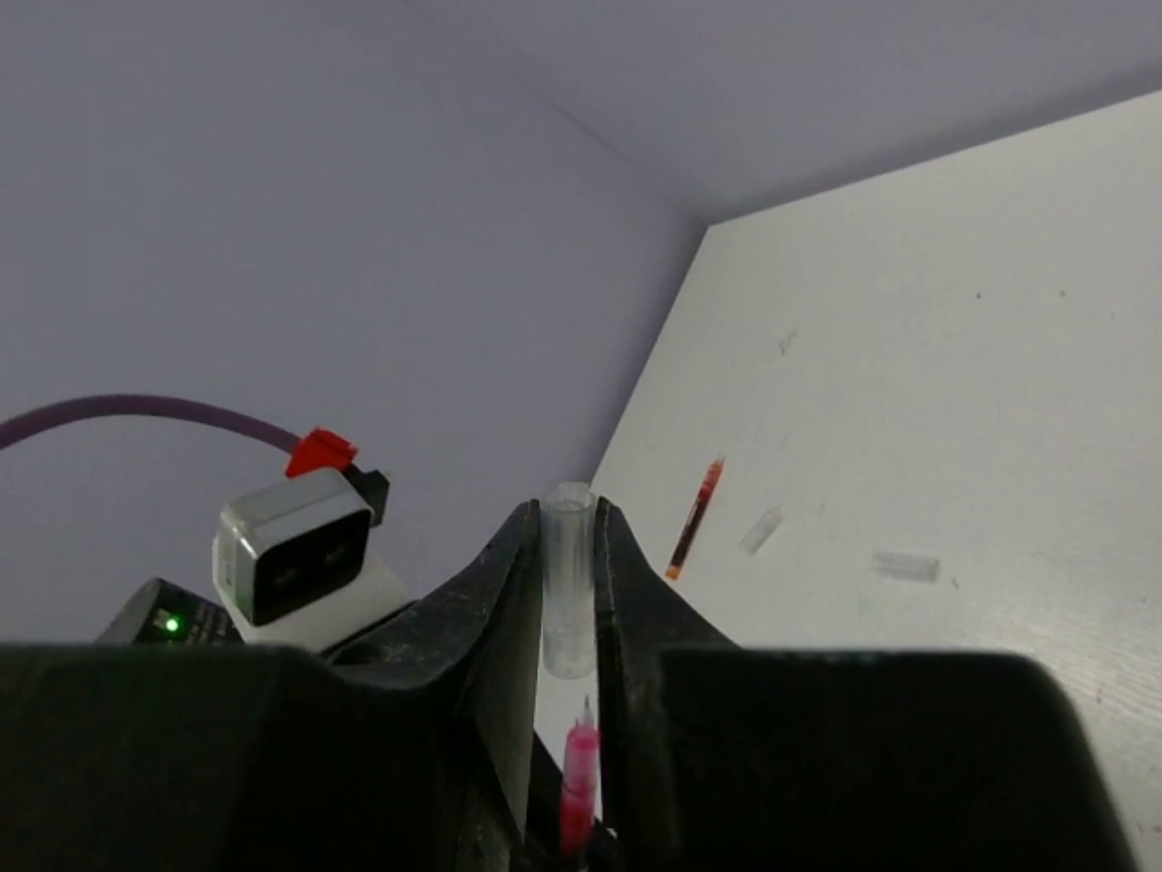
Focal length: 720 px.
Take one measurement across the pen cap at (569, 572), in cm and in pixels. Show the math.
Actual span ≈ 4.2 cm
Endpoints: (569, 484), (569, 678)
Span in pixels = 678 - 484 = 194 px
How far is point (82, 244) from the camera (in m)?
0.641
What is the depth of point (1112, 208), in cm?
43.7
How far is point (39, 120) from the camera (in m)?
0.622
